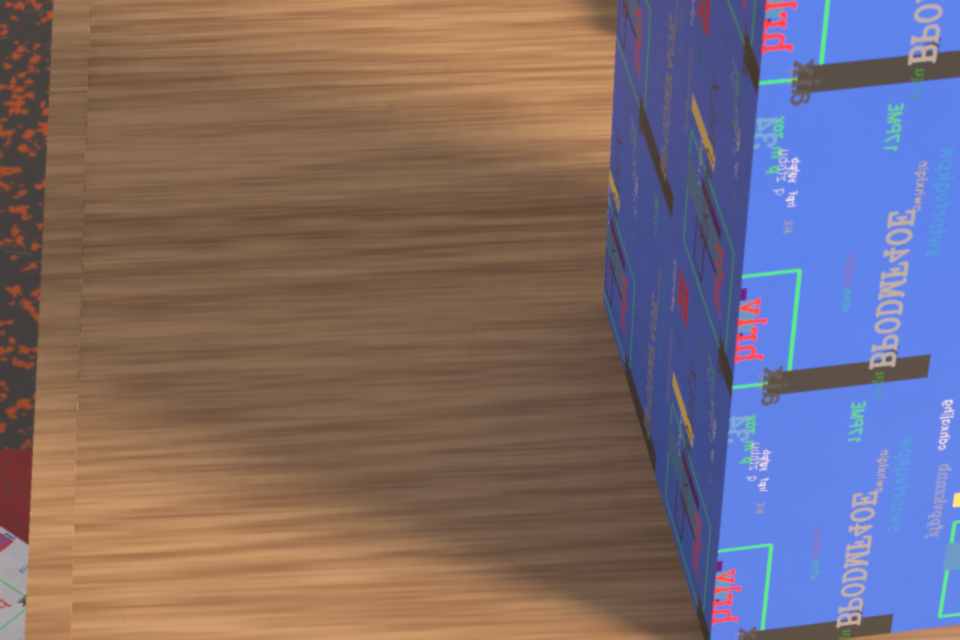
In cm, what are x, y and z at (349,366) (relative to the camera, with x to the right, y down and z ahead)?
(-2.5, 0.9, 61.5)

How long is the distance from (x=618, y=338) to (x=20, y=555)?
0.45 m

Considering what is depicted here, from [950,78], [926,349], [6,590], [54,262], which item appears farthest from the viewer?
[6,590]

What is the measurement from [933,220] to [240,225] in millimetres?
187

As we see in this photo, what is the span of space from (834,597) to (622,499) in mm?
51

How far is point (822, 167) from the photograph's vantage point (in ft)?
1.60

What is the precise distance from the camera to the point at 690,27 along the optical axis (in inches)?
20.43

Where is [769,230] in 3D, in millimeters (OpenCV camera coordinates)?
(44, -14, 495)

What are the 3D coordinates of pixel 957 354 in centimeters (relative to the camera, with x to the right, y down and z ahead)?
(7.7, 0.6, 52.1)

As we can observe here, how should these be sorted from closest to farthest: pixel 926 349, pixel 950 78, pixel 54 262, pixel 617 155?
pixel 950 78
pixel 926 349
pixel 617 155
pixel 54 262

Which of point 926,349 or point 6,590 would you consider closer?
point 926,349

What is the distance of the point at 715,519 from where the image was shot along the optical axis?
54.3 cm

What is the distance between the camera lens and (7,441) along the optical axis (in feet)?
7.44

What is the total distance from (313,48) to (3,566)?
0.38 meters

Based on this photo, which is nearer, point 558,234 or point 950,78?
point 950,78

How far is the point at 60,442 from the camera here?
0.60 meters

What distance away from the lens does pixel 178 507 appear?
1.928ft

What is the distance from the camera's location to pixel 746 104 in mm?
485

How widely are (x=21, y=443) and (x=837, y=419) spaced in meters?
1.78

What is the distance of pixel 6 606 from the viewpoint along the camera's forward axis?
100.5 cm

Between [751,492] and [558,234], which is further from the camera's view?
[558,234]

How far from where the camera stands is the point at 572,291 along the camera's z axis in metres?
0.63
